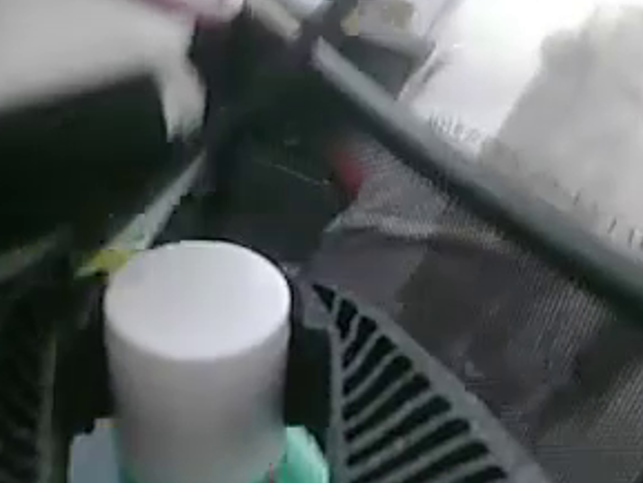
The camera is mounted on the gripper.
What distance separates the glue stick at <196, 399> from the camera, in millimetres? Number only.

120

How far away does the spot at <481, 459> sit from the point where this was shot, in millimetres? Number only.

100

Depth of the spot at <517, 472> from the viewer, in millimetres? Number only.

98

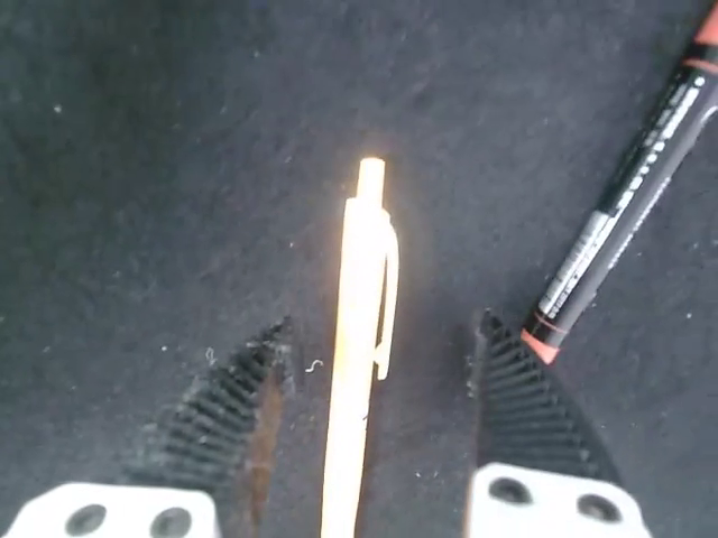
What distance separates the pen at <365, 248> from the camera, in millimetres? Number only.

127

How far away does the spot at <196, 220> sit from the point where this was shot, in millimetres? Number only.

127

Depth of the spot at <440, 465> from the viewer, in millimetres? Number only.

161

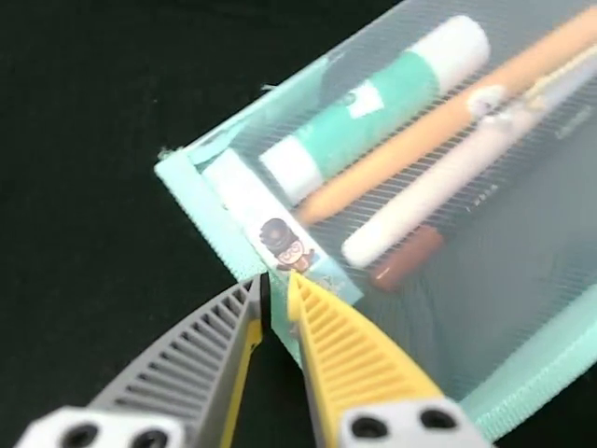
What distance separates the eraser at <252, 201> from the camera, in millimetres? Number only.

136

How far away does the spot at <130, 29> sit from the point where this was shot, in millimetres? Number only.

151

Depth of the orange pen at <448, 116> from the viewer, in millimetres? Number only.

146

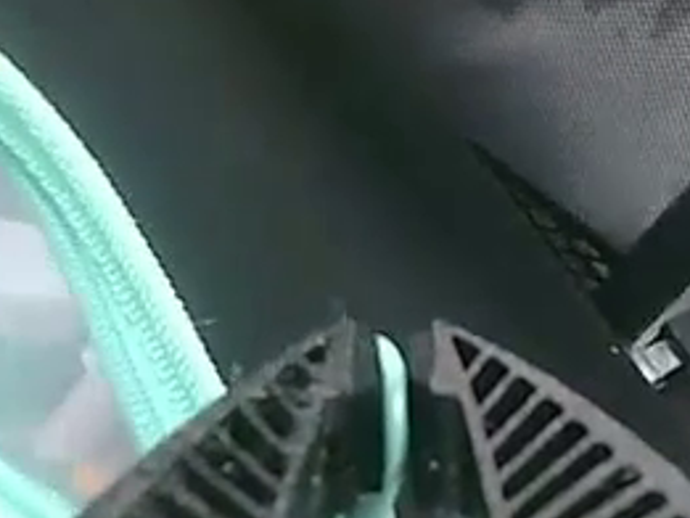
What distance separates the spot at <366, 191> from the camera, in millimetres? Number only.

528

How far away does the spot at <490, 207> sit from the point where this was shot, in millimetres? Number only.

562

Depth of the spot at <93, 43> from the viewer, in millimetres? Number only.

509

